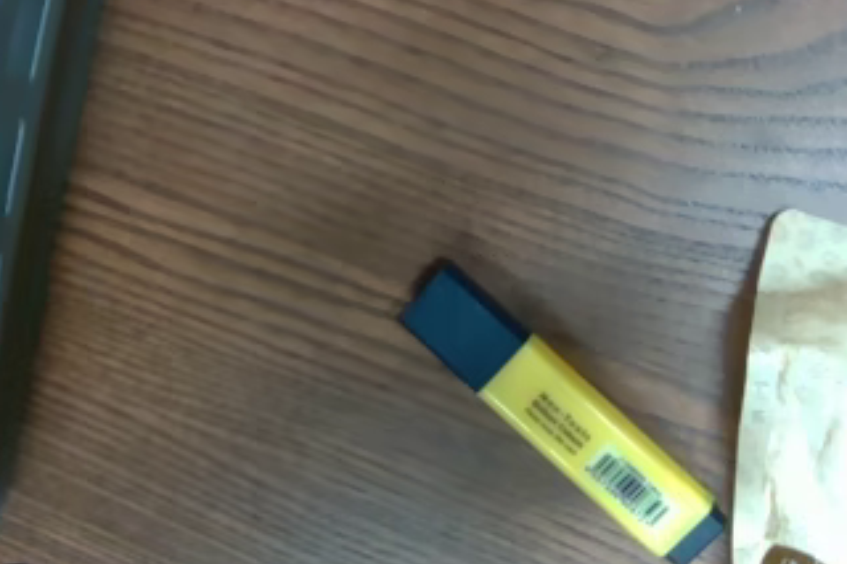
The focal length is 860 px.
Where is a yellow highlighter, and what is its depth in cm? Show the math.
Location: (490, 350)
Edges: (422, 288), (706, 547)
Apparent span = sqrt((706 - 422)**2 + (547 - 288)**2) = 384 px
Actual span ~ 11.4 cm
Depth = focal length * actual span / apparent span = 860 * 11.4 / 384 = 25.5 cm
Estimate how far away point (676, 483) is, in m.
0.255
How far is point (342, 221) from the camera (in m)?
0.268
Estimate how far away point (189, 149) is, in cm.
26.9
